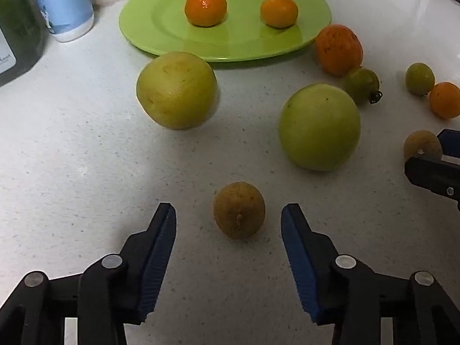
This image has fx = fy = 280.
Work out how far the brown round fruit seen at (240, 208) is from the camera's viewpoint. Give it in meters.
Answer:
Its depth is about 0.124 meters.
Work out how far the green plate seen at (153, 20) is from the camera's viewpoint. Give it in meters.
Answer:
Its depth is about 0.254 meters.
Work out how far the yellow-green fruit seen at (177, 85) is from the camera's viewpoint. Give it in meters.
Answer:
Its depth is about 0.149 meters.
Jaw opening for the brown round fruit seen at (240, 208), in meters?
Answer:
Maybe 0.025 meters.
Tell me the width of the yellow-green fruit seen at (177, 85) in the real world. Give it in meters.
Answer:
Looks like 0.048 meters.
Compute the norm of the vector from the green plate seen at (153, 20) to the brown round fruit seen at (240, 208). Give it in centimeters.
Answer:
roughly 21.6 centimeters
